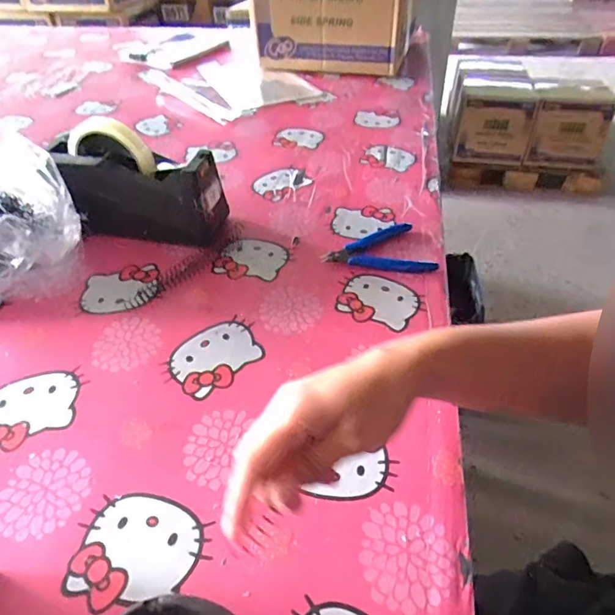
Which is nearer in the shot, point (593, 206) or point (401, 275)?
point (401, 275)

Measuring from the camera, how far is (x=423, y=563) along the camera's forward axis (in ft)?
1.033

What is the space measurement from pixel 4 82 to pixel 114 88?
24.8cm

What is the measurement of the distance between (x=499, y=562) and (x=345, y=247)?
97.2 cm

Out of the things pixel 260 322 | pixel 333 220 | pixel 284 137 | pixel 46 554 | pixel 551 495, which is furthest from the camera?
pixel 551 495

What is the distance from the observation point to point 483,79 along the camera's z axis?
228.7cm

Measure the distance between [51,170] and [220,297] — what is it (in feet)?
0.753

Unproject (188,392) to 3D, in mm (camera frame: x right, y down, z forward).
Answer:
(-102, 73, 416)

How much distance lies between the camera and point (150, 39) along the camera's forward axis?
1325 mm

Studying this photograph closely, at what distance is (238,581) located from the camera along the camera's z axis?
12.16 inches

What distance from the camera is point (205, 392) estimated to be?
1.363 ft

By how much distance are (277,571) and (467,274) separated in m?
1.176

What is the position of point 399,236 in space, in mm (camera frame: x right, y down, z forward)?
(110, -84, 578)

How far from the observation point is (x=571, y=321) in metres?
0.345

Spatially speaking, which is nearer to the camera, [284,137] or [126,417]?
[126,417]

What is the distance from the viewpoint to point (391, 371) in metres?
0.277

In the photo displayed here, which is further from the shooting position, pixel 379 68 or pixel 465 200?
pixel 465 200

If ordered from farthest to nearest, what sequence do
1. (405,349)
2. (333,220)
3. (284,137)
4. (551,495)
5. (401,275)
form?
(551,495), (284,137), (333,220), (401,275), (405,349)

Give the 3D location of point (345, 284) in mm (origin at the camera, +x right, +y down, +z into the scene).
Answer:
(41, -24, 517)

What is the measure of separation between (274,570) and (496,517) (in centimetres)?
103.4

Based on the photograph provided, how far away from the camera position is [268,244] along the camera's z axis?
57.1 centimetres

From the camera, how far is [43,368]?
1.418ft

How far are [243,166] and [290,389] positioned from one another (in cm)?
51.0
